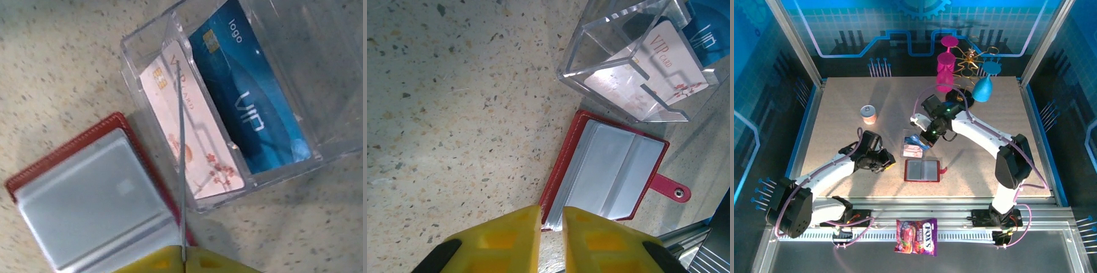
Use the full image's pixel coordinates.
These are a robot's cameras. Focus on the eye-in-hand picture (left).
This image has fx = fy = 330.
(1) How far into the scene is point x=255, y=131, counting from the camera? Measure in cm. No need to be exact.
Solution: 17 centimeters or so.
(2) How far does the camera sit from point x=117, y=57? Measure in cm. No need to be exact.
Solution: Its depth is about 23 centimeters.
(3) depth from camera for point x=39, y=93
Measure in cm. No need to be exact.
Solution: Looks like 24 centimeters.
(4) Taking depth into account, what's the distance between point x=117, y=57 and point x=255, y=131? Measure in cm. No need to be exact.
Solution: Looks like 11 centimeters.
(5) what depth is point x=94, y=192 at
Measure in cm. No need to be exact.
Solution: Close to 22 centimeters.
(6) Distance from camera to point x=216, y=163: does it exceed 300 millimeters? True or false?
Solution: False
